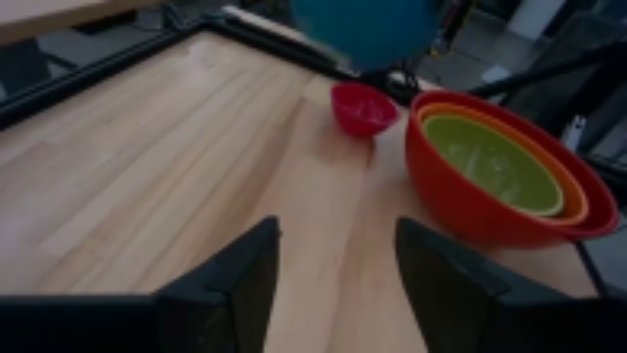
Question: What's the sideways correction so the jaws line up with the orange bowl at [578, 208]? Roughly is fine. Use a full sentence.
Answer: The side-to-side move that centers the gripper on the orange bowl at [578, 208] is 290 millimetres to the right.

